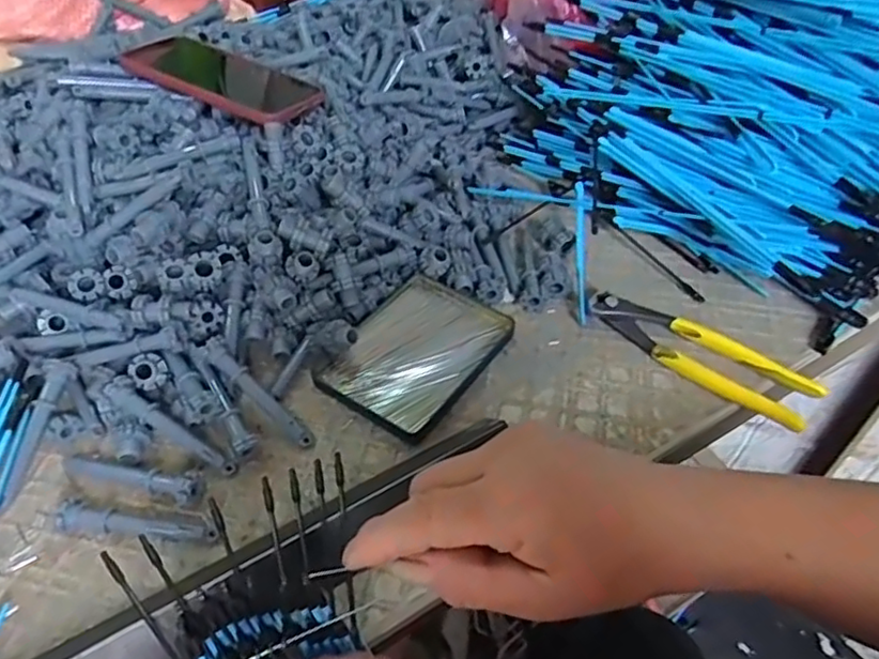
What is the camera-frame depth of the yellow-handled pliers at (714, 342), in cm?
46.6
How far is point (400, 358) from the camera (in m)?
0.472
